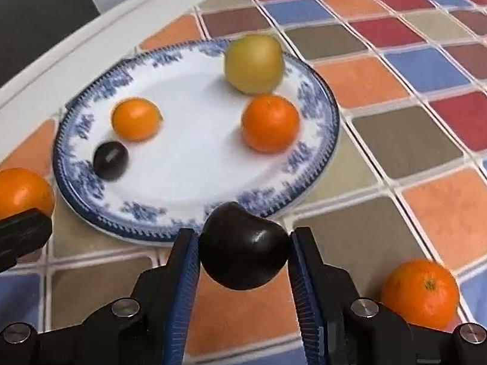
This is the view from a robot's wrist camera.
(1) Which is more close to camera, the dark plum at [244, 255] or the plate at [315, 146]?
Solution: The dark plum.
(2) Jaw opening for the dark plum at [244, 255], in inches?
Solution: 1.1 inches.
